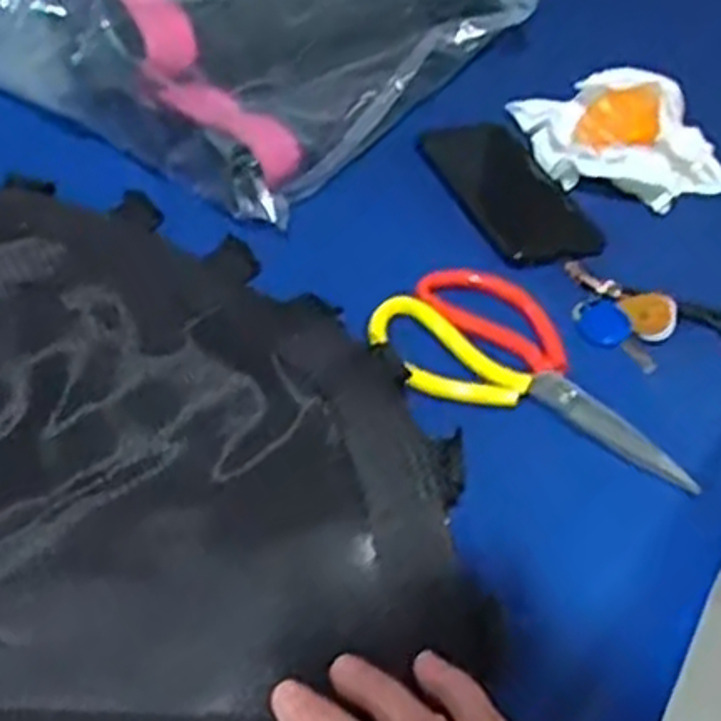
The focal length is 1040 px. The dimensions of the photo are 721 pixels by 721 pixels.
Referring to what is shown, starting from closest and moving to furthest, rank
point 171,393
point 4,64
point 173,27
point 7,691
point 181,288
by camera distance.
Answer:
point 7,691, point 171,393, point 181,288, point 173,27, point 4,64

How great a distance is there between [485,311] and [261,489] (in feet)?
0.68

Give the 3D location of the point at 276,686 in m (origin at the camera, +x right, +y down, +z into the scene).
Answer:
(-0.036, 0.141, 0.453)

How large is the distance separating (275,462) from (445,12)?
51.6 cm

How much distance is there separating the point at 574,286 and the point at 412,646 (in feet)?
0.96

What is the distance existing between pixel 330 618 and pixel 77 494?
14.5 cm

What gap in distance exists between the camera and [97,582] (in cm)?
48.7

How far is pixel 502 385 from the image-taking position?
59.9 cm

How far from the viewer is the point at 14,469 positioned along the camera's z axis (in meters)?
0.53

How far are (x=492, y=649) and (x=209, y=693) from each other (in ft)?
0.43

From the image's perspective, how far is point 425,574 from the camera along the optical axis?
1.574ft

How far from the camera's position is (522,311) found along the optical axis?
653 mm

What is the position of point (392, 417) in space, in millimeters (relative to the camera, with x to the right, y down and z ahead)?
(16, 29, 528)

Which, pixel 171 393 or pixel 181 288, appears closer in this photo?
pixel 171 393

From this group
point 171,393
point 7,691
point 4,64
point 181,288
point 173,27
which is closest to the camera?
point 7,691

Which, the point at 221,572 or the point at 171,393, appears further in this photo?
the point at 171,393

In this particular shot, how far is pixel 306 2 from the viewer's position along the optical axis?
2.498 feet

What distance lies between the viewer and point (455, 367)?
2.033 ft

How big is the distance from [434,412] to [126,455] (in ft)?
0.56

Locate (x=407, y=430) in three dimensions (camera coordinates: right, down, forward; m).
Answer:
(0.024, 0.035, 0.521)

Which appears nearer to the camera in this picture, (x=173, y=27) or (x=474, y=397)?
(x=474, y=397)

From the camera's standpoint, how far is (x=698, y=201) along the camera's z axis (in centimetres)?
75.9

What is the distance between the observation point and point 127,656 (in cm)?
46.4
